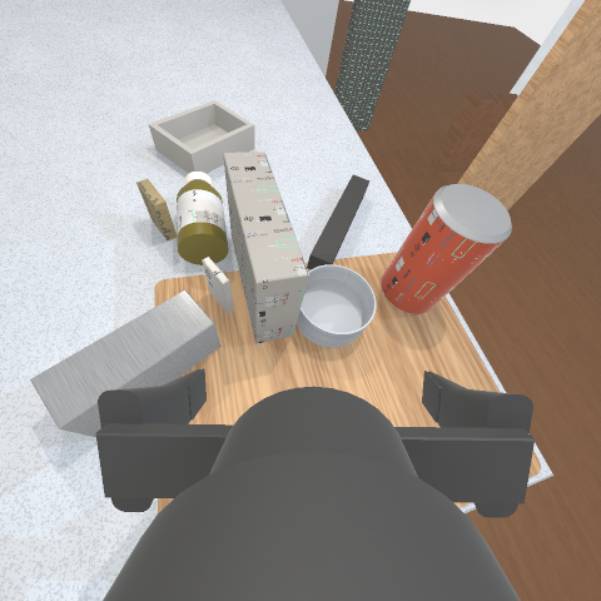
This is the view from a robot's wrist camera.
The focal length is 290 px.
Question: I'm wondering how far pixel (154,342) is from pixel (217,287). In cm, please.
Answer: 7

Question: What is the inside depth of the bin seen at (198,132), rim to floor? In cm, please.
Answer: 3

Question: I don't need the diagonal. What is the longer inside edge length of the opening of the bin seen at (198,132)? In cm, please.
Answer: 9

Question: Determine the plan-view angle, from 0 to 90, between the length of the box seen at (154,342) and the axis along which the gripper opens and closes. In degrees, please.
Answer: 45

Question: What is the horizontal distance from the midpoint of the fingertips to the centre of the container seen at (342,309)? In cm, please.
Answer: 11

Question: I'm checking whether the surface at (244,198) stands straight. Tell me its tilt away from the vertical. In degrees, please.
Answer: 90

